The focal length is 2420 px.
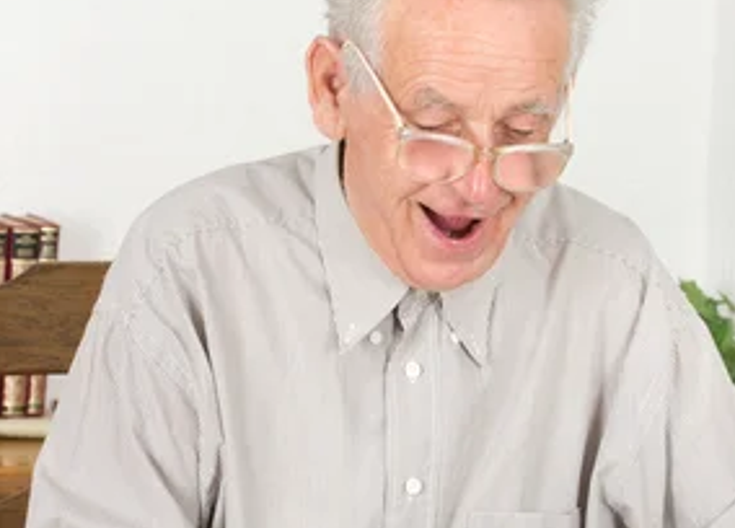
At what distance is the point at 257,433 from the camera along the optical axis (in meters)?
2.48

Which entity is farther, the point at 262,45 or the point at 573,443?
the point at 262,45

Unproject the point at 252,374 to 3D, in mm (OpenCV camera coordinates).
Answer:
(-118, 113, 2500)

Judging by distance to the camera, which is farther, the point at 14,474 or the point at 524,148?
the point at 14,474

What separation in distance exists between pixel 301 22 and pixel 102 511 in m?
2.10

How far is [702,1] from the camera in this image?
4621 mm

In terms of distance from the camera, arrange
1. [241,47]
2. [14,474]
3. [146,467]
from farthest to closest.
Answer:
[241,47], [14,474], [146,467]

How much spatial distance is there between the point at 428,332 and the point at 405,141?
23 centimetres

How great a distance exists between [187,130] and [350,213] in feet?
5.84

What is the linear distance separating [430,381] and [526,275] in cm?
18

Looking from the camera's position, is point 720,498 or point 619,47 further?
point 619,47

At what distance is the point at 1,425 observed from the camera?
3953mm

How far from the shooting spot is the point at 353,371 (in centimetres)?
252

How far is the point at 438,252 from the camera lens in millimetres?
2459

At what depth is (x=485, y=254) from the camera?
2.48 m

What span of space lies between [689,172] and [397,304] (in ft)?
7.20

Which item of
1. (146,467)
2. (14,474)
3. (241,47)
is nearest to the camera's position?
(146,467)

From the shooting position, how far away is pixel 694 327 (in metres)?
2.67

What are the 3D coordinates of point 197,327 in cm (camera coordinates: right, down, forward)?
(-17, 7, 252)

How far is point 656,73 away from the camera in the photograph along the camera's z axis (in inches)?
181

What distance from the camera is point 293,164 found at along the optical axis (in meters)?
2.66

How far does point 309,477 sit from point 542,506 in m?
0.26

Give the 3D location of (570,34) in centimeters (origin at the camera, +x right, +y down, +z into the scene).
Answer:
(21, -23, 248)
